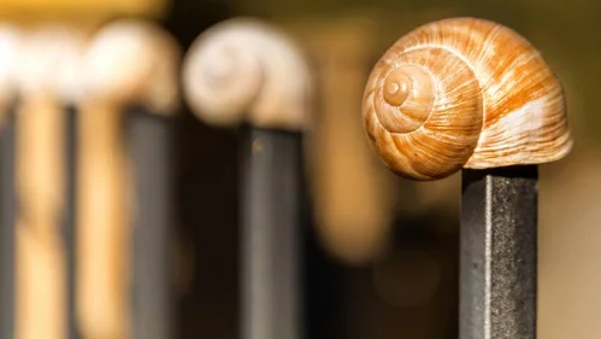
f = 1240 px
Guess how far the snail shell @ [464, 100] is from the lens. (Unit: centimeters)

Maybe 24.0 centimeters.

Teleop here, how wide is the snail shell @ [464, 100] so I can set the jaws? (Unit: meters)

Somewhere near 0.039 meters.

